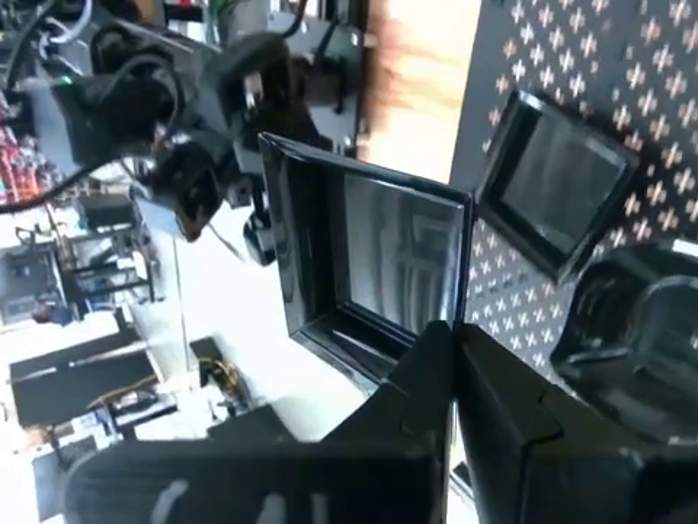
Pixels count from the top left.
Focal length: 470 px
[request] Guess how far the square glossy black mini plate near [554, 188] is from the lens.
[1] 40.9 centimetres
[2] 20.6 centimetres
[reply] 2
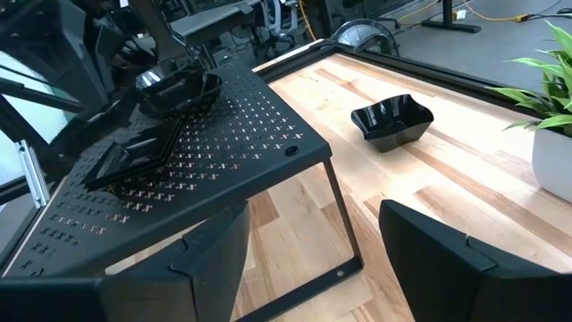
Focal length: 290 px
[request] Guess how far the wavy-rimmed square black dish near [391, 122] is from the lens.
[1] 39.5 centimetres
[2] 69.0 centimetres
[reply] 1
